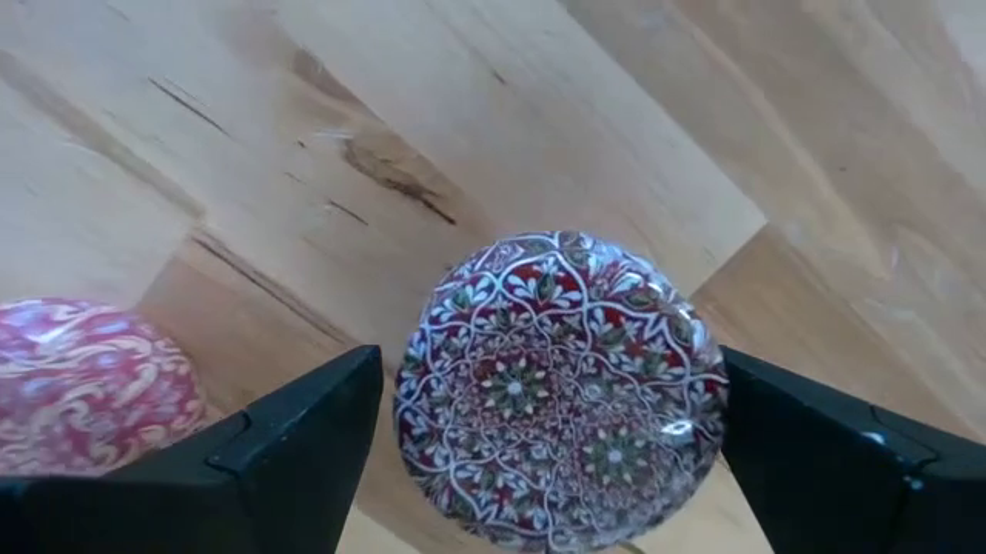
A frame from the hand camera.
Prompt: Is the TCP nearer the pink tin at column 85, row 383 or the round patterned tin at column 563, row 391?
Response: The round patterned tin.

